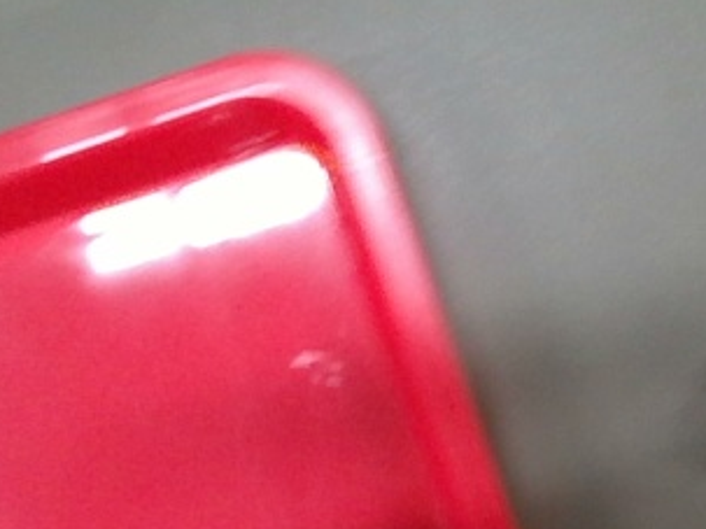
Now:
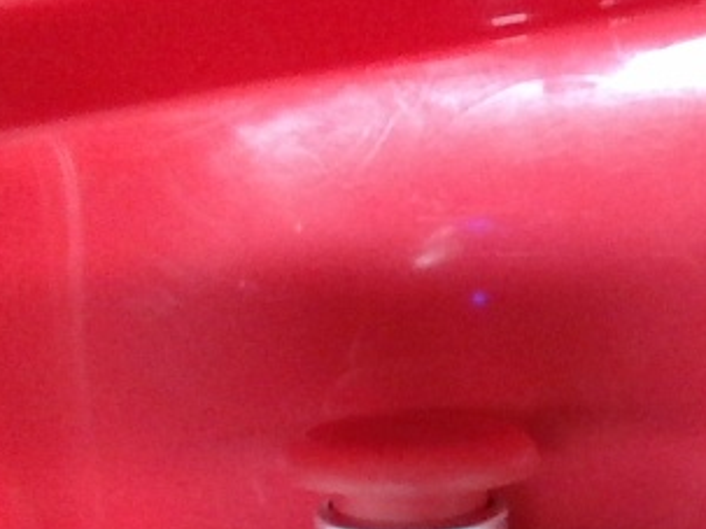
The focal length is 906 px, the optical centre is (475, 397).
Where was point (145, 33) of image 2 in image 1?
out of view
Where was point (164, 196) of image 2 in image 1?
out of view
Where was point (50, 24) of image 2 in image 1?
out of view
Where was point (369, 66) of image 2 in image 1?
out of view
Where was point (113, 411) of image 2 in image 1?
out of view
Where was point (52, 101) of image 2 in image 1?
out of view
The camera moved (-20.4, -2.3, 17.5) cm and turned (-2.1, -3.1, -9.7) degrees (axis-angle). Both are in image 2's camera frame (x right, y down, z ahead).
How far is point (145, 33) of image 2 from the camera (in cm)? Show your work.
Match in image 1: out of view, so can't triangulate
Depth ≈ 12.7 cm
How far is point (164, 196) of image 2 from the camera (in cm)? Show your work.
Match in image 1: out of view, so can't triangulate
Depth ≈ 14.2 cm
